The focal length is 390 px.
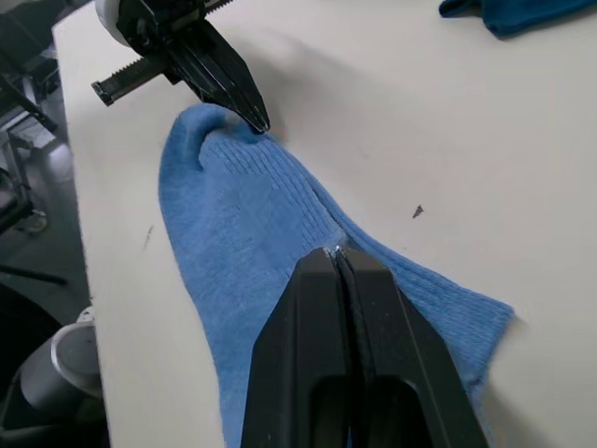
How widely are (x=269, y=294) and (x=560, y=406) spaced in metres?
0.103

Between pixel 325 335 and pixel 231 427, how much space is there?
104mm

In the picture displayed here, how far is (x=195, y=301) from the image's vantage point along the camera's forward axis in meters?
0.177

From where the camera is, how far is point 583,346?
0.388ft

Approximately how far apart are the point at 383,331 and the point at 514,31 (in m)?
0.217

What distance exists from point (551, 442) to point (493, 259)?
6.0cm

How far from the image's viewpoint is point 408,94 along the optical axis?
8.32 inches

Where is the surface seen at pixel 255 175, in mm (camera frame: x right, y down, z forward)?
(-21, -24, 191)

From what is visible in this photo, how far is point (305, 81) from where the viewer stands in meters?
0.252

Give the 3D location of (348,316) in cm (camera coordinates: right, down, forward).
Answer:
(0.9, 1.7, 6.9)

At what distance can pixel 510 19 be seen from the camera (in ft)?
0.688

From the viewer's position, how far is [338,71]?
0.246 meters

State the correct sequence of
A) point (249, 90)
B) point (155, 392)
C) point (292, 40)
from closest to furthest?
point (155, 392) → point (249, 90) → point (292, 40)

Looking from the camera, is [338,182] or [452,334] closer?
[452,334]

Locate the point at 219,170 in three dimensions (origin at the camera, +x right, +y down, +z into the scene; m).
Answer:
(-0.041, -0.028, 0.201)

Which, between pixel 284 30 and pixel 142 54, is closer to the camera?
pixel 142 54

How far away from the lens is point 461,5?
234 mm

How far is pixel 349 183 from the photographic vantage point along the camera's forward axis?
19.0 centimetres

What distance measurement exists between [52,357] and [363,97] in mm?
322

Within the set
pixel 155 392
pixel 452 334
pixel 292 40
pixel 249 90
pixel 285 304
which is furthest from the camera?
pixel 292 40

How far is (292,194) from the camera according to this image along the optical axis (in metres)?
0.175

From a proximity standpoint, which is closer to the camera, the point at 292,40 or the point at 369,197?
the point at 369,197

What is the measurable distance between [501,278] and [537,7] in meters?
0.166
